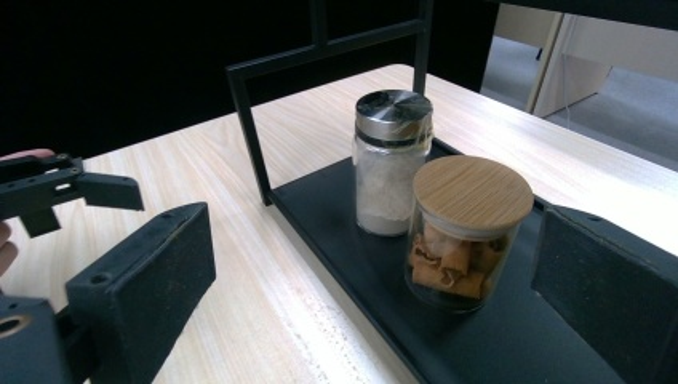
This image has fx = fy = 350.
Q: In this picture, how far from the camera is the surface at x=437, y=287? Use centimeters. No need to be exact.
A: ~26 cm
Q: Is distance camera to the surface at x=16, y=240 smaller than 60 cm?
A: Yes
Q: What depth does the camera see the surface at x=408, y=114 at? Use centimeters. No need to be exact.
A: ~27 cm
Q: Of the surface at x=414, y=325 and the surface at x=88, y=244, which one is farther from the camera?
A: The surface at x=88, y=244
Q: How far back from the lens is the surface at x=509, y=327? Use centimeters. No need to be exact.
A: ~26 cm
